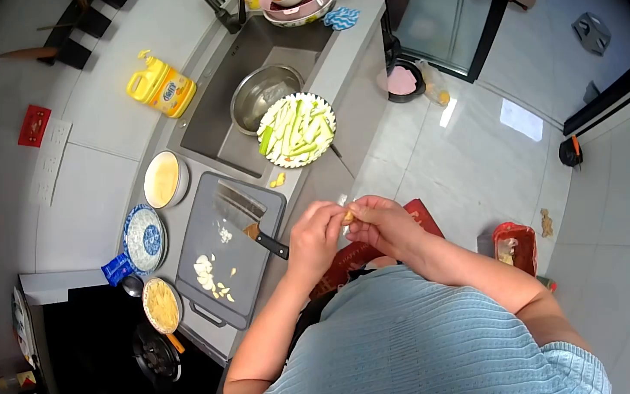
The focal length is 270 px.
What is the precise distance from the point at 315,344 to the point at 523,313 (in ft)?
0.90

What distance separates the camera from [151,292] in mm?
712

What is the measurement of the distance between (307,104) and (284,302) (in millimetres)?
475

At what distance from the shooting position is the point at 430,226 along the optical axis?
4.182ft

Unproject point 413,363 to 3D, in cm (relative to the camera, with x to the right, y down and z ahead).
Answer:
(9.4, 15.6, 20.1)

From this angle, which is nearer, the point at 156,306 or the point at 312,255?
the point at 312,255

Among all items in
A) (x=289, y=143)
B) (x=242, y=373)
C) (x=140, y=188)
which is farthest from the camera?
(x=140, y=188)

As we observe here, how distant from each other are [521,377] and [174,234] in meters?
0.88

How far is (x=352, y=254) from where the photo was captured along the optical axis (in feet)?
4.47

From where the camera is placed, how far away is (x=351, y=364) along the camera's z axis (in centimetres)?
22.6

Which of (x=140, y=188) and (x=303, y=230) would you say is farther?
(x=140, y=188)

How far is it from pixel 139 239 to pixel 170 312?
0.29 meters

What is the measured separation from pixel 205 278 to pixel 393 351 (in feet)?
1.97

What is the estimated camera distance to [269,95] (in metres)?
0.91

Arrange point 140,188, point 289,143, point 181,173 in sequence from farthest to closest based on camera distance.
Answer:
point 140,188 → point 181,173 → point 289,143

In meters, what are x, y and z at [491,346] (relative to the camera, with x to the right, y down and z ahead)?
(0.165, 0.134, 0.176)

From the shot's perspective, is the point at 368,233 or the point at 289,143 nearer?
the point at 368,233

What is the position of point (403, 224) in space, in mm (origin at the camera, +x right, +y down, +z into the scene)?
(119, 36, 344)

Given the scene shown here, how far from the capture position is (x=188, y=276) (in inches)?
27.63

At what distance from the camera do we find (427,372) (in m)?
0.19

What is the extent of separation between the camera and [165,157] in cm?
71.6

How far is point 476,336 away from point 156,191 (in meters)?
0.86

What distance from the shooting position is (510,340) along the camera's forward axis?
175 mm
